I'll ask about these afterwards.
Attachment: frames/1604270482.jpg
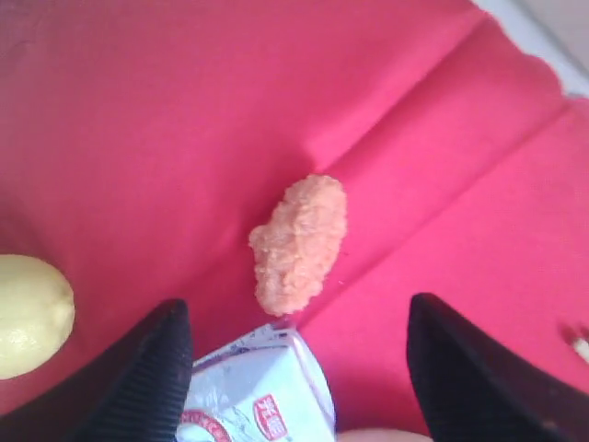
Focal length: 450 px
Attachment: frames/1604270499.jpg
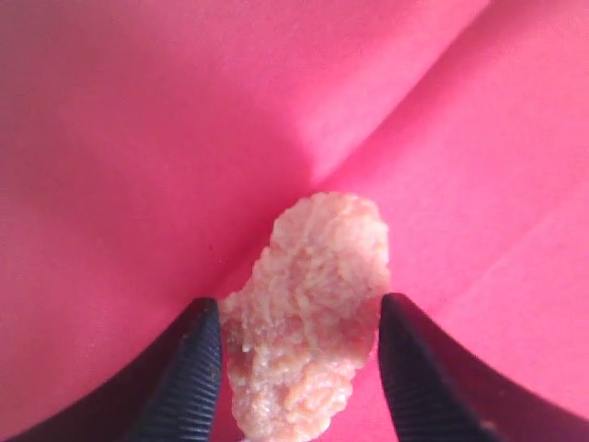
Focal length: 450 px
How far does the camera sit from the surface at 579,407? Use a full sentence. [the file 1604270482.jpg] The surface at 579,407 appears at a camera distance of 6.8 cm.
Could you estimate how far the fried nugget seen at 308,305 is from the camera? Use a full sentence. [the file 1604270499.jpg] Along the camera's viewing axis, the fried nugget seen at 308,305 is 11.6 cm out.
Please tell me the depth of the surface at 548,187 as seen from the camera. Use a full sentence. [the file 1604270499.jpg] The range from the camera to the surface at 548,187 is 13.9 cm.
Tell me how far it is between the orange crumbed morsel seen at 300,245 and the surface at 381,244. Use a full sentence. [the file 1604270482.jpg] The orange crumbed morsel seen at 300,245 and the surface at 381,244 sit about 4.8 cm from each other.
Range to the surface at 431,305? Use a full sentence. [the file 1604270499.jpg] The distance from the camera to the surface at 431,305 is 14.3 cm.
